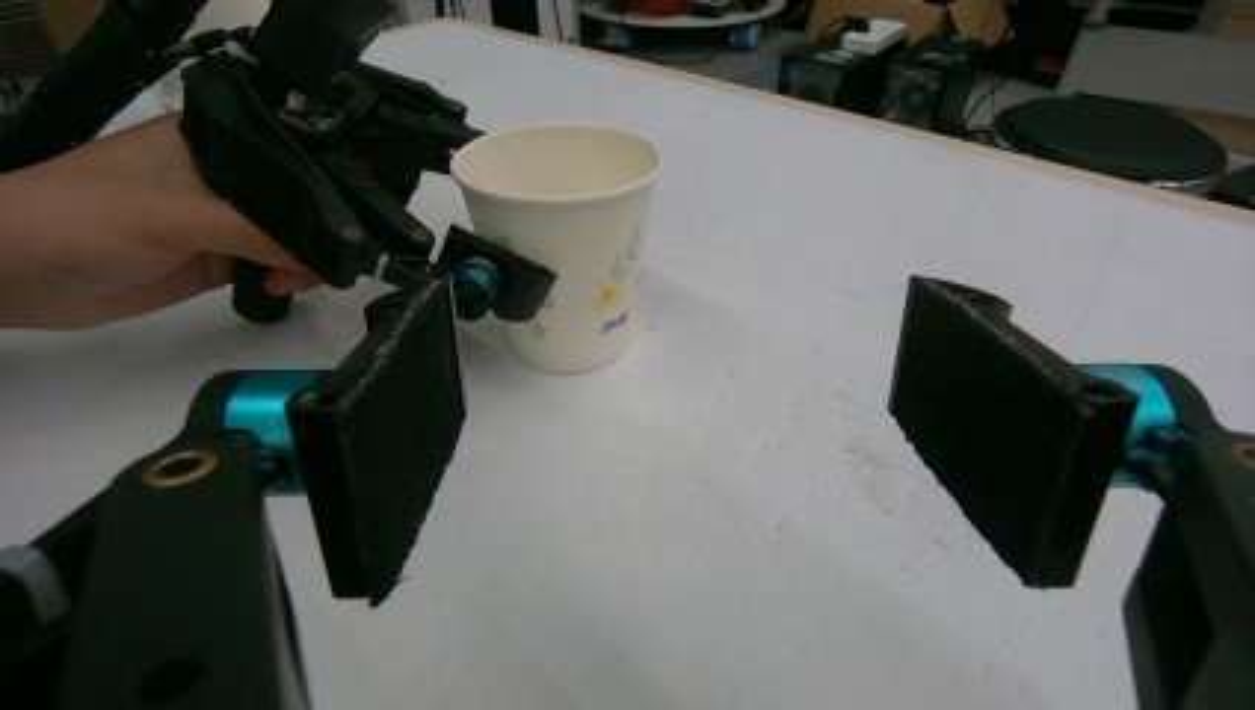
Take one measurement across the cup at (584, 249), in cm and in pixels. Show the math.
Actual size: about 9.6 cm
Opposite edges: (542, 125), (620, 354)
Size in the image = sqrt((620 - 542)^2 + (354 - 125)^2) = 242 px
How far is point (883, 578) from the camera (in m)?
0.191
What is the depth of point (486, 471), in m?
0.223
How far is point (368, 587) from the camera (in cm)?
7.9
